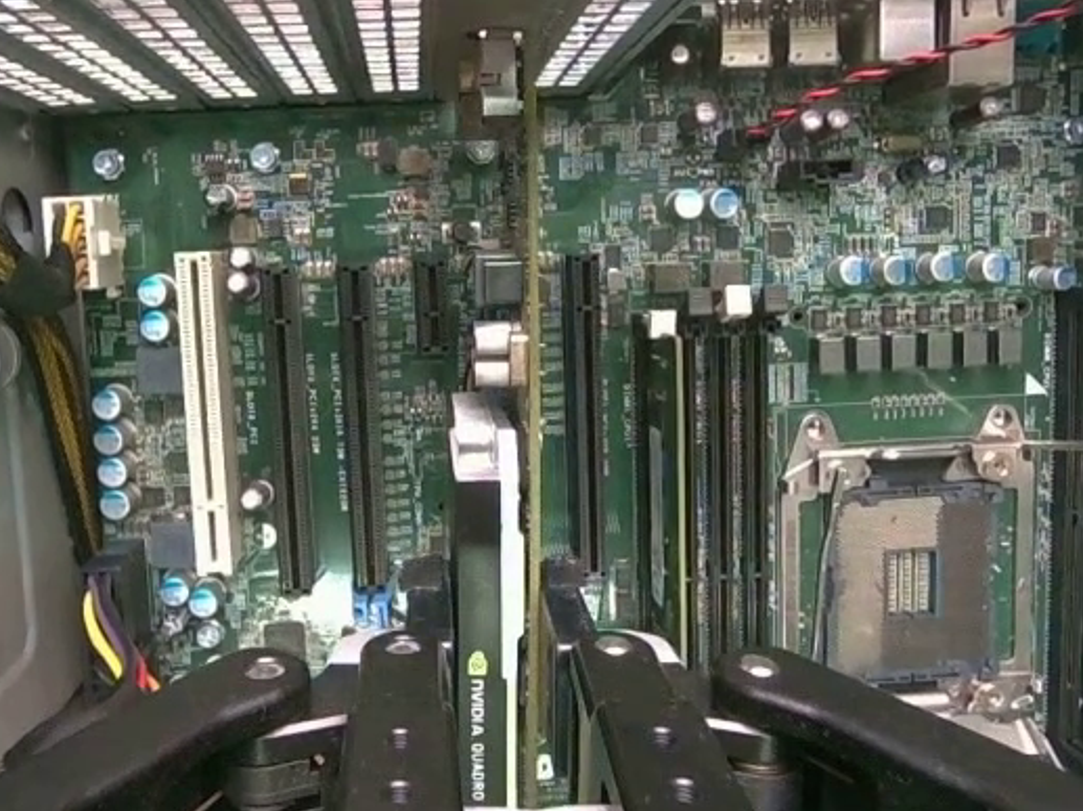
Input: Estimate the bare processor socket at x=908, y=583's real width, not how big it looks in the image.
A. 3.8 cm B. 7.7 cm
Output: B
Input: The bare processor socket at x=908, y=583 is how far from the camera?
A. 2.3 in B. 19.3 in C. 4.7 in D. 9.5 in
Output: D
